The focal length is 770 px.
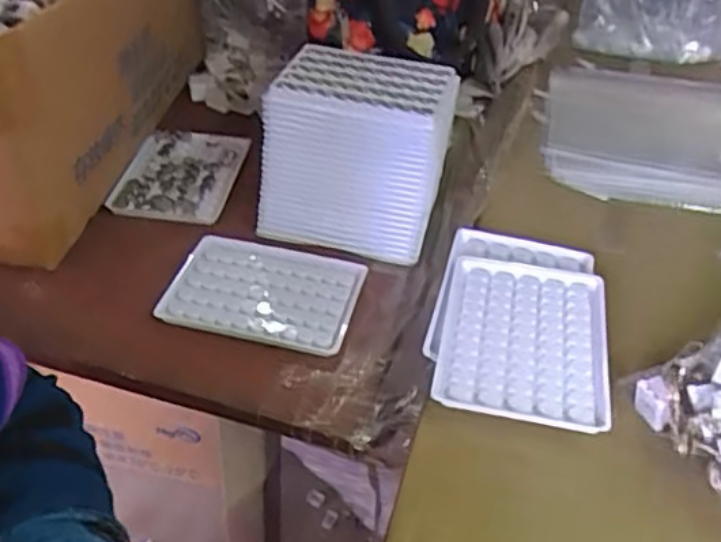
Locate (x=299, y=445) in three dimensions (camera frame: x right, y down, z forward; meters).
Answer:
(-0.091, 0.263, 1.155)

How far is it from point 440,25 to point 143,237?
1.148ft

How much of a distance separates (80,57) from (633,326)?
46.6 centimetres

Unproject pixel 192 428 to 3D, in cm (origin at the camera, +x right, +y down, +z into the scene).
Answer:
(-24.5, 22.9, 111.7)

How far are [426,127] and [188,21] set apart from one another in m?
0.364

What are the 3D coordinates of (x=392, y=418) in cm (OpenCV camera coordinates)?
(1.9, 8.9, 46.6)

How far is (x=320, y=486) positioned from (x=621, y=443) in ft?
2.882

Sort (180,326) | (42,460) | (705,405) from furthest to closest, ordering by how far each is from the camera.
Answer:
(180,326), (705,405), (42,460)

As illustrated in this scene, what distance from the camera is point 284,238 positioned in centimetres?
58.8

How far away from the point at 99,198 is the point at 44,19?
140 mm

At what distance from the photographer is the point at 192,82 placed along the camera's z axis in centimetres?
76.4

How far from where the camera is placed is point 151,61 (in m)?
0.670

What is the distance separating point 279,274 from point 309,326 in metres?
0.053

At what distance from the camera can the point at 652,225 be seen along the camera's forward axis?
23.31 inches

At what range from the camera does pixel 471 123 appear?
0.719m

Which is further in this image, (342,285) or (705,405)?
(342,285)

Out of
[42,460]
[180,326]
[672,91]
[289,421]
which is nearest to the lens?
[42,460]

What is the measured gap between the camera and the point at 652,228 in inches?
23.37

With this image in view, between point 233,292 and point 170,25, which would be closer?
point 233,292

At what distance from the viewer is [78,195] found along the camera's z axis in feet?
1.866

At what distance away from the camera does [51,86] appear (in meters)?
0.523

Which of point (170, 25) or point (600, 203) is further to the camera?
point (170, 25)

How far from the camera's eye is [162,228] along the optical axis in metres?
0.601
